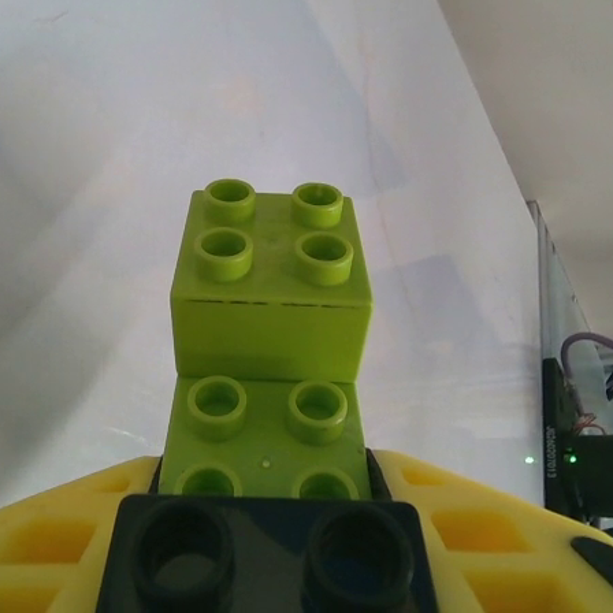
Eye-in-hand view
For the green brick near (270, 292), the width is 3.0 cm.
